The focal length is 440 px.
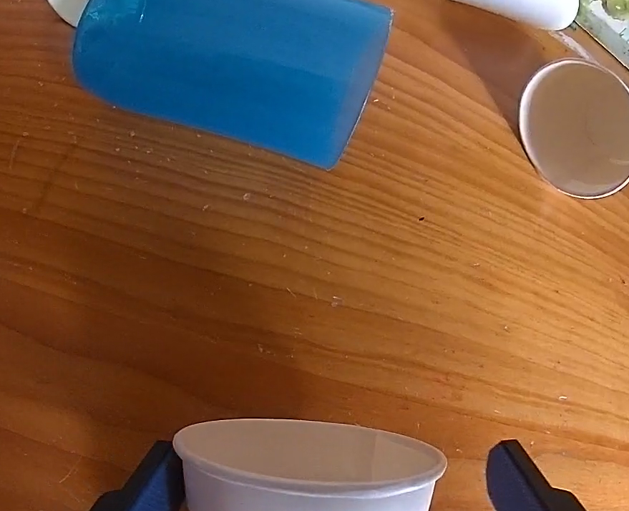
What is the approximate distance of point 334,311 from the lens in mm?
161

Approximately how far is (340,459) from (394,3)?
24.1 centimetres

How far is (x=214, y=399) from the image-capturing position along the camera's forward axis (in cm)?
14.0

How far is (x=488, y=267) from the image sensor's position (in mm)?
187

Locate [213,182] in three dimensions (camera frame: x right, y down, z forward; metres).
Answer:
(-0.038, -0.029, 0.163)

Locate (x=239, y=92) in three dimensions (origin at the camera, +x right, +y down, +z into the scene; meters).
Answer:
(-0.024, -0.052, 0.131)

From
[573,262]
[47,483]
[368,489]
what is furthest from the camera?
[573,262]

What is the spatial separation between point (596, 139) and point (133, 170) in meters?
0.210

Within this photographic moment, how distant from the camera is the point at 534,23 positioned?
245mm

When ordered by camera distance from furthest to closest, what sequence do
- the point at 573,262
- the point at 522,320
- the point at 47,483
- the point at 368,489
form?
1. the point at 573,262
2. the point at 522,320
3. the point at 47,483
4. the point at 368,489

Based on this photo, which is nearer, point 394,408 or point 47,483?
point 47,483

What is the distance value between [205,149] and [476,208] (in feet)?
0.400

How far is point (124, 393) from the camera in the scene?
0.132 meters

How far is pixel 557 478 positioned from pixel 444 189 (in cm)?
14.7

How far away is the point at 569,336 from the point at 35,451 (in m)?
0.237

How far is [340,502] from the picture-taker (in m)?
0.076

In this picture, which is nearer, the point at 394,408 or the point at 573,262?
the point at 394,408

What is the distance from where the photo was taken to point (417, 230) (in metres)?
0.181

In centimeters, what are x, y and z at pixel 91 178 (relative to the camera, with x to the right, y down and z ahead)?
(-8.4, -3.2, 15.1)

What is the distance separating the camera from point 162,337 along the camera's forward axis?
141mm

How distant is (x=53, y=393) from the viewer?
12.5cm

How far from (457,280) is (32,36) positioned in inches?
9.14
